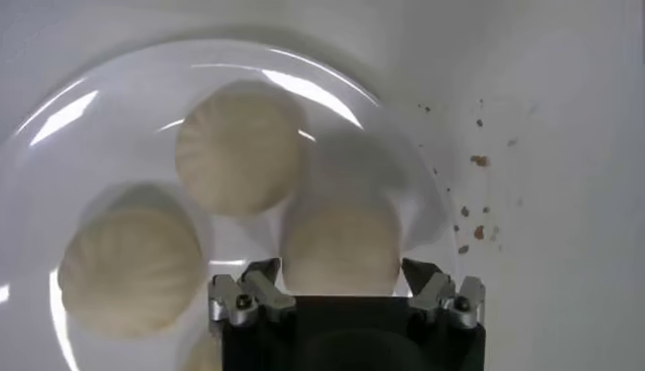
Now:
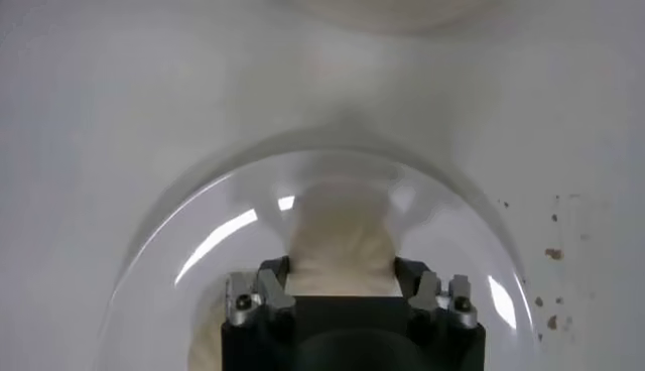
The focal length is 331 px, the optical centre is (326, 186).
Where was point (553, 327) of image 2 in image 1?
[480, 236]
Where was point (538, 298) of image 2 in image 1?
[464, 208]
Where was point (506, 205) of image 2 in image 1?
[427, 109]
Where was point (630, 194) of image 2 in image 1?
[555, 97]
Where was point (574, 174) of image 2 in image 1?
[498, 77]
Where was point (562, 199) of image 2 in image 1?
[487, 103]
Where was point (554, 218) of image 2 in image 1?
[479, 123]
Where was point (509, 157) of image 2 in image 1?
[429, 60]
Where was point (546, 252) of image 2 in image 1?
[472, 159]
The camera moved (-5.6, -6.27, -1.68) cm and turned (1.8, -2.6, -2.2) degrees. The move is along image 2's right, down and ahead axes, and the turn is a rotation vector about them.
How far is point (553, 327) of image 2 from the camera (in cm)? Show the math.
In image 1: (480, 236)
Lens distortion: small
Corrected for the turn = (480, 236) rotated by (-1.8, 2.6, 2.2) degrees = (497, 254)
Disparity in y = 254 − 327 = -73 px
Pixels from centre = 254 − 186 = 68 px
Depth = (focal length × move down − pixels from centre × move ahead) / disparity = (331 × (-6.27) − 68 × (-1.68)) / (-73) = (-2075.37 − (-114.24)) / (-73) = -1961.13 / (-73) = 26.9 cm
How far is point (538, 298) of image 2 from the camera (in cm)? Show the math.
In image 1: (464, 208)
Lens distortion: small
Corrected for the turn = (464, 208) rotated by (-1.8, 2.6, 2.2) degrees = (481, 225)
Disparity in y = 225 − 298 = -73 px
Pixels from centre = 225 − 186 = 39 px
Depth = (focal length × move down − pixels from centre × move ahead) / disparity = (331 × (-6.27) − 39 × (-1.68)) / (-73) = (-2075.37 − (-65.52)) / (-73) = -2009.85 / (-73) = 27.5 cm
